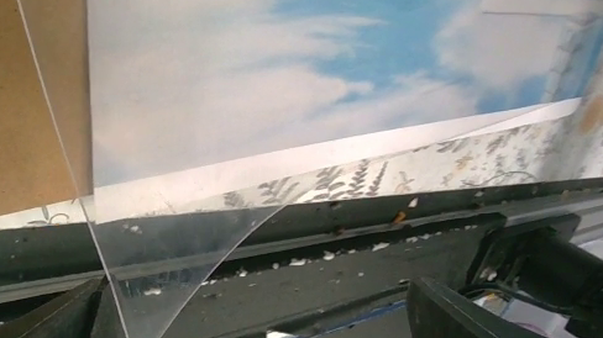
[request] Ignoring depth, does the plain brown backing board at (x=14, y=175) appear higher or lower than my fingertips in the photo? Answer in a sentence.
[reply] The plain brown backing board at (x=14, y=175) is higher in the photo.
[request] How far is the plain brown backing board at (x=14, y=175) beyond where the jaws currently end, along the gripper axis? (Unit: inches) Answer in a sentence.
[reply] Depth-wise, along the approach, the plain brown backing board at (x=14, y=175) lies in front of the fingers by 1.4 inches.
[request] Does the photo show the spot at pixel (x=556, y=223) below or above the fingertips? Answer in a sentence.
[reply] The spot at pixel (x=556, y=223) appears above the fingertips in the photo.
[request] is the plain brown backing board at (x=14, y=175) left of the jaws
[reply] Yes
